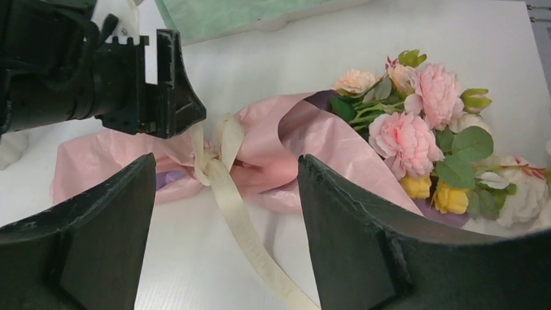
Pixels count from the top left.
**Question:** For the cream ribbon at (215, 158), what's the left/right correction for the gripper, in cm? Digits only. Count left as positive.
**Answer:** 1.4

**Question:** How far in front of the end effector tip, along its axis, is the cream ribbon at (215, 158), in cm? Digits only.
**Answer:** 13.4

